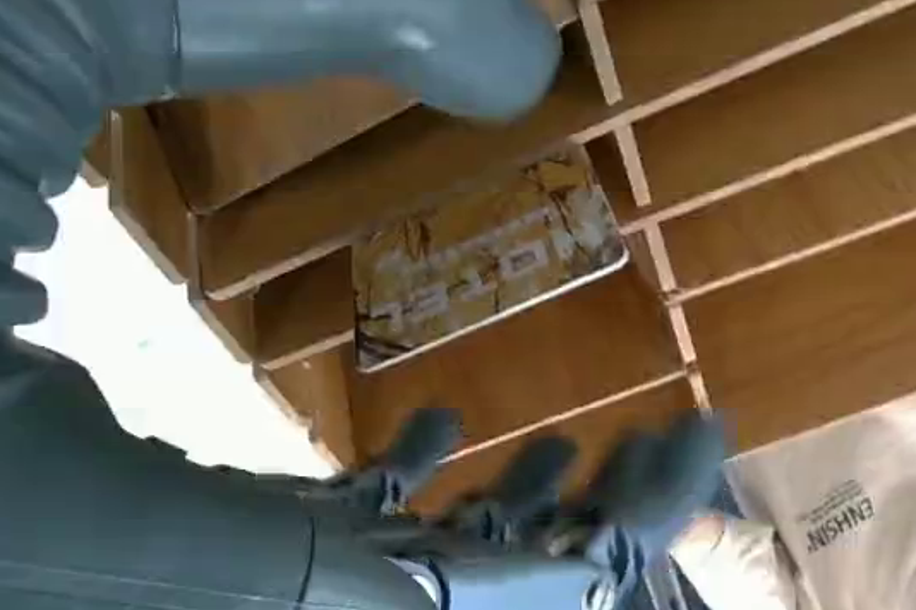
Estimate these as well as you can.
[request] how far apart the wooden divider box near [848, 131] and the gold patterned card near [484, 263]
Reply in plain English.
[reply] A string stretched from the wooden divider box near [848, 131] to the gold patterned card near [484, 263] would measure 3.5 inches.
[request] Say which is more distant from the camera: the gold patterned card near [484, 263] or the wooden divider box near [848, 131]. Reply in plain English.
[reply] Between the gold patterned card near [484, 263] and the wooden divider box near [848, 131], the one lying at greater depth is the wooden divider box.
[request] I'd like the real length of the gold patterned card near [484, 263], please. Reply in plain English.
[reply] In real life, the gold patterned card near [484, 263] is about 2.1 inches long.
